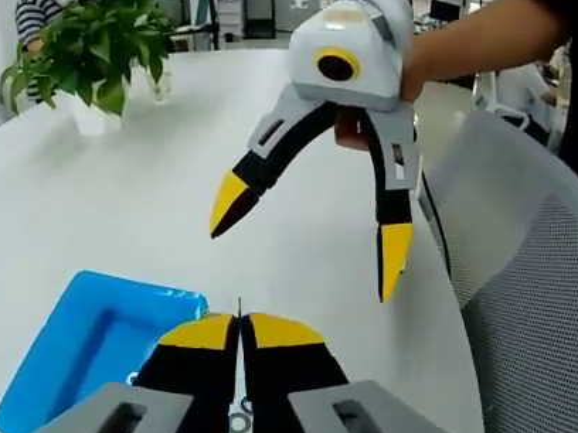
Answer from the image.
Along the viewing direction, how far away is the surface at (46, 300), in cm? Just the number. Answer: 23.2
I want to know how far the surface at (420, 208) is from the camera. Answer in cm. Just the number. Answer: 39.7
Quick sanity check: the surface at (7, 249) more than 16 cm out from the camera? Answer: yes
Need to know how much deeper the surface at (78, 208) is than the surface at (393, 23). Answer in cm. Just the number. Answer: 20.6
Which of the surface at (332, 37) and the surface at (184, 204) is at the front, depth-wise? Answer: surface at (332, 37)
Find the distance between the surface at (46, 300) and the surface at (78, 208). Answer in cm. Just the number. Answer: 16.8
